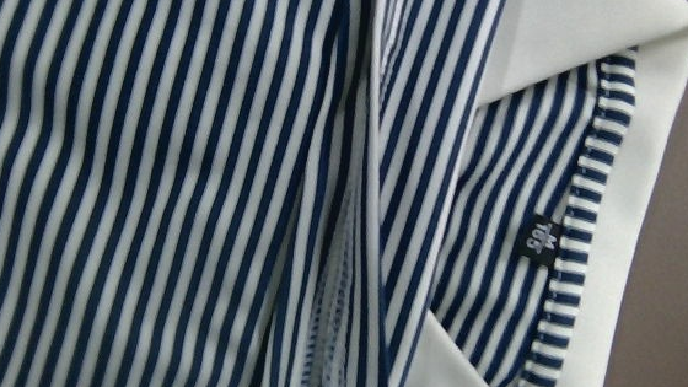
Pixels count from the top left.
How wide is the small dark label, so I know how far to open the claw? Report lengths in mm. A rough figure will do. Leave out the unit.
13
